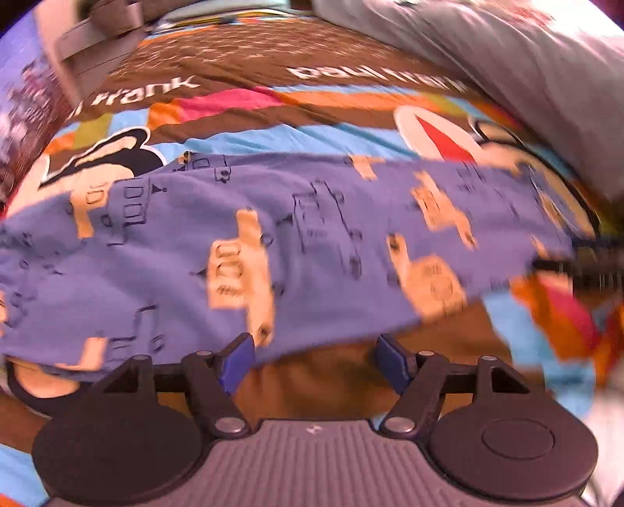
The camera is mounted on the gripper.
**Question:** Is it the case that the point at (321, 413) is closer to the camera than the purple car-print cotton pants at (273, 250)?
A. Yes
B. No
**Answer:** A. Yes

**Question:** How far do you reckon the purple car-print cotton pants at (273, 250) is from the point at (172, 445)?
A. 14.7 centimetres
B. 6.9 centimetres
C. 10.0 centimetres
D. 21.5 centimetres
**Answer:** A. 14.7 centimetres

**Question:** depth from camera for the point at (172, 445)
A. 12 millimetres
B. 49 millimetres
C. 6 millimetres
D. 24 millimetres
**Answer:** B. 49 millimetres

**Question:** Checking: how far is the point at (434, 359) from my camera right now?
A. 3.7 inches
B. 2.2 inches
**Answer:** A. 3.7 inches

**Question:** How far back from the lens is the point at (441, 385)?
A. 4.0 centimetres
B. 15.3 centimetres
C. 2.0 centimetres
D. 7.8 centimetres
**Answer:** D. 7.8 centimetres

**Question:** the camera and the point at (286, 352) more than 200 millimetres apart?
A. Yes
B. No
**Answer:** B. No

